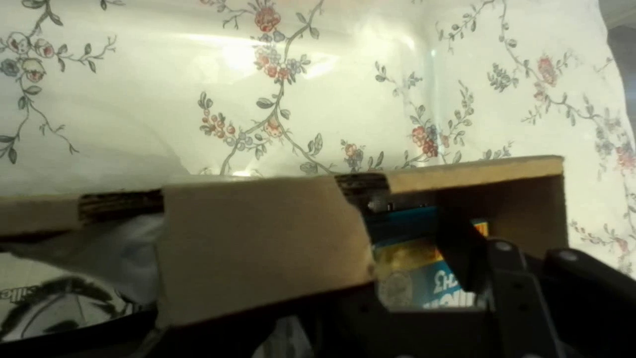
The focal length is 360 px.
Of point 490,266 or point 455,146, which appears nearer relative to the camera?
point 490,266

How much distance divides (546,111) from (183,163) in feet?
0.927

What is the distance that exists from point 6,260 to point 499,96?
0.310 meters

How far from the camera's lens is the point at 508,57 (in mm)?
285

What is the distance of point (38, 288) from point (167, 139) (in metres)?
0.083

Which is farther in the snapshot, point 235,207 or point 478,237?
point 478,237

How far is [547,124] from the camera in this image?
0.298 meters

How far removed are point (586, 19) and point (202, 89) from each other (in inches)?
13.54

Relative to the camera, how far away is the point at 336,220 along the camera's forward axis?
10.2cm

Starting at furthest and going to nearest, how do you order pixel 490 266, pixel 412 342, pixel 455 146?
pixel 455 146 > pixel 490 266 > pixel 412 342

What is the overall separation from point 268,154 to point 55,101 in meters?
0.101

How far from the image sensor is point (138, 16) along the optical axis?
180mm

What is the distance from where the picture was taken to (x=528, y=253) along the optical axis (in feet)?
0.596

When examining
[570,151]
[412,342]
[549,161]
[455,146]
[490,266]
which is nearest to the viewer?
[412,342]

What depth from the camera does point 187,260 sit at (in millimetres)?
85

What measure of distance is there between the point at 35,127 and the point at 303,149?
0.127m

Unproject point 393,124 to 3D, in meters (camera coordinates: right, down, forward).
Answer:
(0.048, -0.038, 0.240)

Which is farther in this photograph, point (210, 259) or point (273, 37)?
point (273, 37)

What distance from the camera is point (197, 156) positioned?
18.9 cm

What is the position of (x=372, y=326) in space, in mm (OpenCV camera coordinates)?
(12, 32, 81)

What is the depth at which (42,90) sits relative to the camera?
16.4 centimetres

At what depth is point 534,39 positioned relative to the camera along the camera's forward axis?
29.8 centimetres

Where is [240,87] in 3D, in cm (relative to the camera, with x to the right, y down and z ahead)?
(-4.4, -5.2, 20.0)
